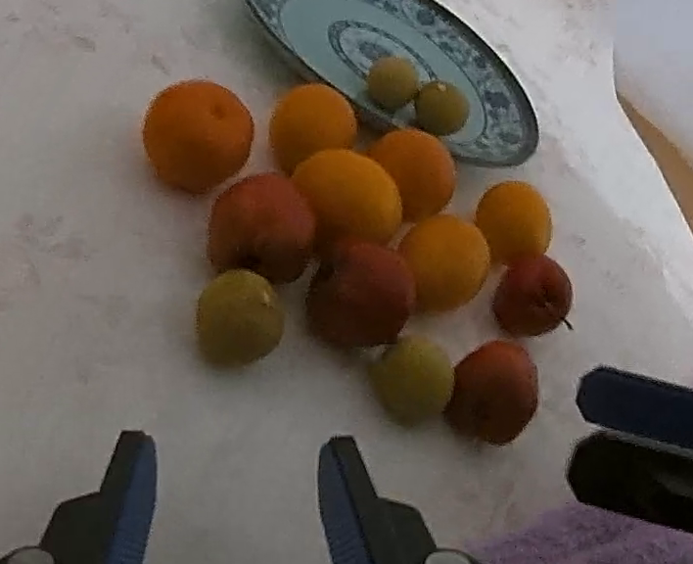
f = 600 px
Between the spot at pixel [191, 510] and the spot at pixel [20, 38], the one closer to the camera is the spot at pixel [191, 510].
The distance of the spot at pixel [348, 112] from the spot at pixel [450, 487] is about 13.4 centimeters.
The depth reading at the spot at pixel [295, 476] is 15.5 centimeters.
